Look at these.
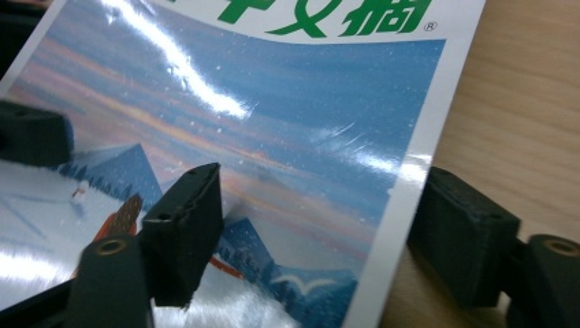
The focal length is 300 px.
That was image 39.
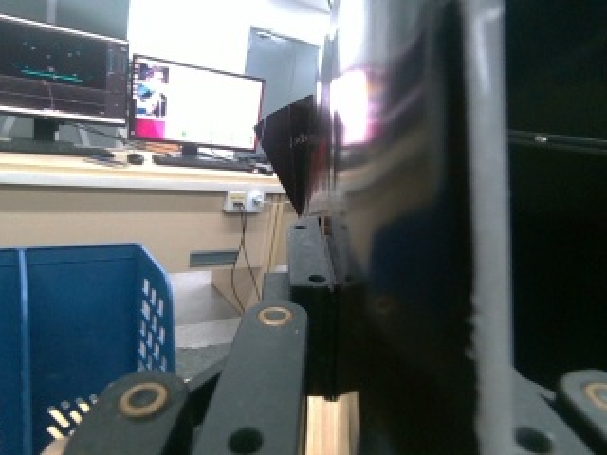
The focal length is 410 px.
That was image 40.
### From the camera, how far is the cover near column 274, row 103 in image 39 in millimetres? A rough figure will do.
132 mm.

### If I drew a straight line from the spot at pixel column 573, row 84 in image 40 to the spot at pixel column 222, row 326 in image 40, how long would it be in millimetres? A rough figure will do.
1644 mm.

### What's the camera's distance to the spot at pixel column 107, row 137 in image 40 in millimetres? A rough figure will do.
1887 mm.

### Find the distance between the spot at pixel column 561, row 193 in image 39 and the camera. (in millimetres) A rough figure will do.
98 mm.

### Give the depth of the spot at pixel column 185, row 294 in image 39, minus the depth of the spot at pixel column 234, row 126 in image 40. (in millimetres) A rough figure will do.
-1934 mm.

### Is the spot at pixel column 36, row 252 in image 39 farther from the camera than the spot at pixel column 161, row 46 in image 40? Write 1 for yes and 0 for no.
0

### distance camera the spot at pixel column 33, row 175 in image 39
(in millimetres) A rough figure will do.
144 mm.

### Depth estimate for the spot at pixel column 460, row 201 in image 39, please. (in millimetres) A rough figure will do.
72 mm.

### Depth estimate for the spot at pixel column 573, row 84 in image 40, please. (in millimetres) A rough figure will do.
1145 mm.

